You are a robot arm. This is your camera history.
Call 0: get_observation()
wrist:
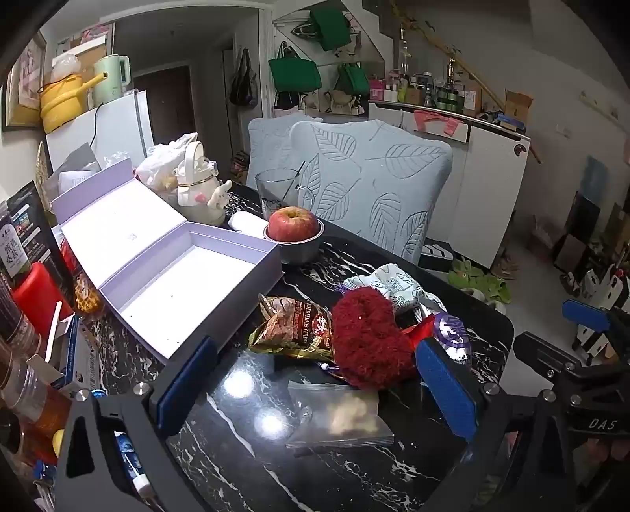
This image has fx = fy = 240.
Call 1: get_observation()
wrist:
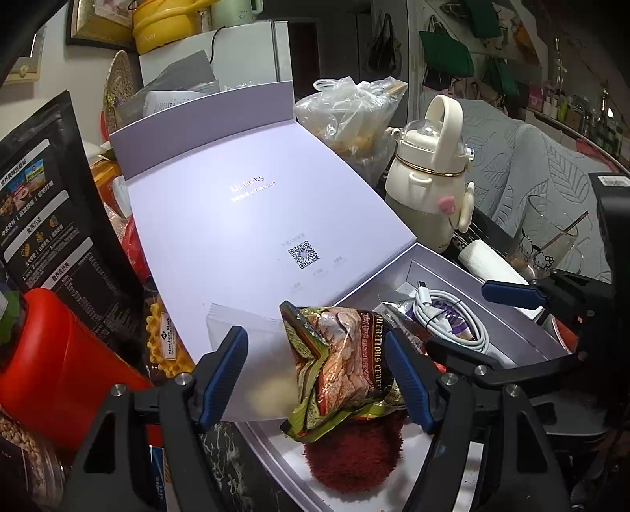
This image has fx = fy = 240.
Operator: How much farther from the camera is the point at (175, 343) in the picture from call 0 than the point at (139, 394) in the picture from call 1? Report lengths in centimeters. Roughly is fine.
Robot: 21 cm
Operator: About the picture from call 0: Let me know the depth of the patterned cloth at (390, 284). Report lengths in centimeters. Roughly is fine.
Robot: 30 cm
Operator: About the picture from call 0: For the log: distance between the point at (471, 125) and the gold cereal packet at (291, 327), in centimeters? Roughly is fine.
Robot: 153 cm
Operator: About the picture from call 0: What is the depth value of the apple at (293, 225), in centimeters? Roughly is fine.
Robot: 35 cm
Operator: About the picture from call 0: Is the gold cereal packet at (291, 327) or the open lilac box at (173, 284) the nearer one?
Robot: The gold cereal packet
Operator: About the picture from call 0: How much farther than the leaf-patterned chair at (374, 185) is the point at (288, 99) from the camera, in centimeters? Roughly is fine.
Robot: 115 cm
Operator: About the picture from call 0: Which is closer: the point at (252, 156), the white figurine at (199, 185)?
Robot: The white figurine at (199, 185)
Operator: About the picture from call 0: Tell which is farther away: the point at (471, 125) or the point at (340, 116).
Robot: The point at (340, 116)
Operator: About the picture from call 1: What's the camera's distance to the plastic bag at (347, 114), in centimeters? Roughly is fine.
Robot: 26 cm
